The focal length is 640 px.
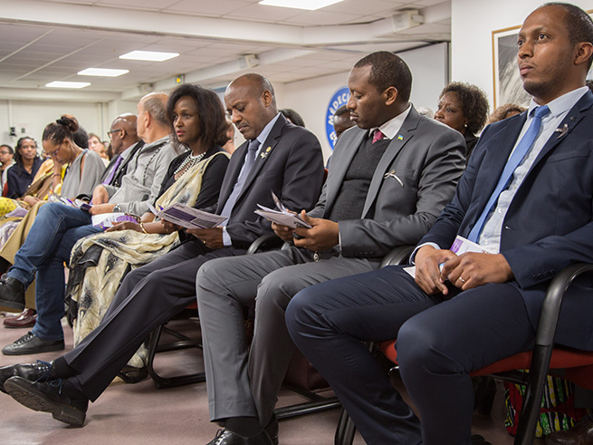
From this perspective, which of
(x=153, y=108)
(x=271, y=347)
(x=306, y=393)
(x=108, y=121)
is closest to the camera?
(x=271, y=347)

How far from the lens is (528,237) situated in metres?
1.72

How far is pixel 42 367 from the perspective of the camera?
7.74ft

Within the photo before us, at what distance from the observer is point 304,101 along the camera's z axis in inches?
556

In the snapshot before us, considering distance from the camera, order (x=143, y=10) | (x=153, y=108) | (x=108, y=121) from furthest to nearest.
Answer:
1. (x=108, y=121)
2. (x=143, y=10)
3. (x=153, y=108)

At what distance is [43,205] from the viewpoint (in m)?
4.04

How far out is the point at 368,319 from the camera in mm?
1739

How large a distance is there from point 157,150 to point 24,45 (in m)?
7.92

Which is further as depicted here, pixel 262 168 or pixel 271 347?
pixel 262 168

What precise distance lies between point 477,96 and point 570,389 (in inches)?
79.3

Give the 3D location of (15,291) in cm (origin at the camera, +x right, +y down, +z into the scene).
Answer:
(-150, 37, 341)

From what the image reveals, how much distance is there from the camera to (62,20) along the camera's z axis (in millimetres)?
8691

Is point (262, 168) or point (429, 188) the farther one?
point (262, 168)

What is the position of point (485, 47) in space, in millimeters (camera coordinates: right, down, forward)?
(2034, -1879, 6854)

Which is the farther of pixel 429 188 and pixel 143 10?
pixel 143 10

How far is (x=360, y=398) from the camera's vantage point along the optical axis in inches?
68.1

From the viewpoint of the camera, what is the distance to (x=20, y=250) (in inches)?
139

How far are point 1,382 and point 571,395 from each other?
2014 millimetres

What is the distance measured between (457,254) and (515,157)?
0.34 meters

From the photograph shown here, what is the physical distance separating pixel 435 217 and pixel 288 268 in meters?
0.52

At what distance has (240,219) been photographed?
2.78m

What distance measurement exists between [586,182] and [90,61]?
11751 millimetres

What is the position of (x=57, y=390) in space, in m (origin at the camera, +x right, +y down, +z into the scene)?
(-0.87, 0.61, 2.32)
